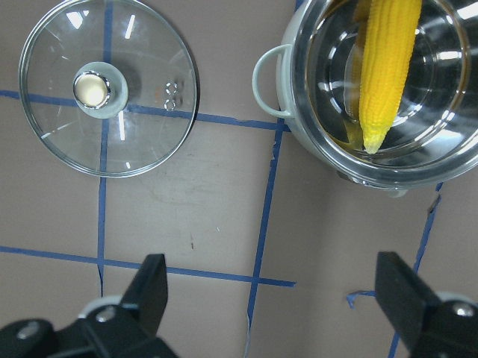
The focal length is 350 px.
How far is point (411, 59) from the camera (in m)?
0.421
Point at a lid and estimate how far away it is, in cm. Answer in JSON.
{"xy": [142, 127], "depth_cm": 48.2}
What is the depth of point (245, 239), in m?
0.520
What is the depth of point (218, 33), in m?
0.450
